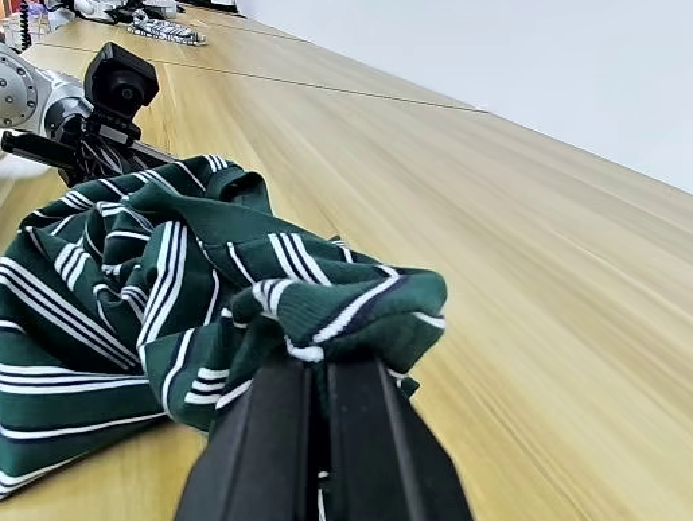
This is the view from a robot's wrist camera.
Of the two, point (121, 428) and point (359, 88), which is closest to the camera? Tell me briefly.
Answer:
Point (121, 428), by the look of it.
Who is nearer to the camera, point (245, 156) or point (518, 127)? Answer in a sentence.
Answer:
The nearer one is point (245, 156).
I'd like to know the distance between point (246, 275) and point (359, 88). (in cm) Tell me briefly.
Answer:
Estimated: 93.3 cm.
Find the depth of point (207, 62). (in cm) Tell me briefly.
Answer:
91.0 cm from the camera.
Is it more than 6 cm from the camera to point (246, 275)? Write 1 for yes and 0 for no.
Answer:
1
